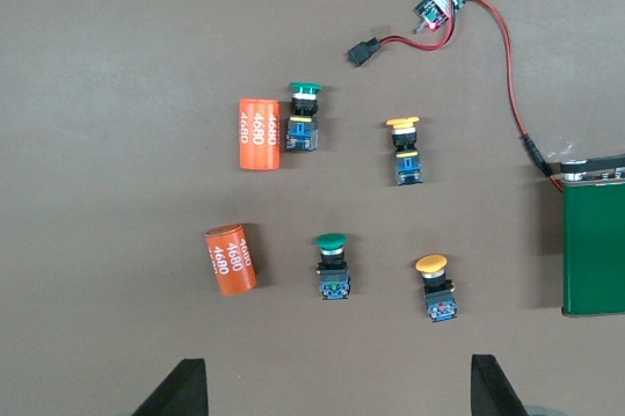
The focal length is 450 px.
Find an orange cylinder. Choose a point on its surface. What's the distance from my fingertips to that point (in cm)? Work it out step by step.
Where the fingertips would meet: at (341, 367), depth ~ 16.4 cm
Orange cylinder: at (225, 243), depth ~ 54.1 cm
Ahead = object depth - fingertip depth = 54.1 - 16.4 = 37.7 cm
Right of the fingertips ~ -16.4 cm
Down from the fingertips ~ -0.6 cm
Total distance = sqrt(ahead**2 + right**2 + down**2) = sqrt(37.7**2 + (-16.4)**2 + (-0.6)**2) = 41.1 cm
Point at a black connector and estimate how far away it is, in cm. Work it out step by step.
Pixel: (364, 50)
Edge pixels: (351, 61), (376, 39)
Size in pixels = sqrt((376 - 351)**2 + (61 - 39)**2) = 33 px
Physical size ~ 3.9 cm
Distance from the camera = focal length * physical size / size in pixels = 450 * 3.9 / 33 = 53.2 cm
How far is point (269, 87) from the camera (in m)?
0.546
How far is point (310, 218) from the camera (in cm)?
57.5
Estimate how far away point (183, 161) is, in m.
0.566
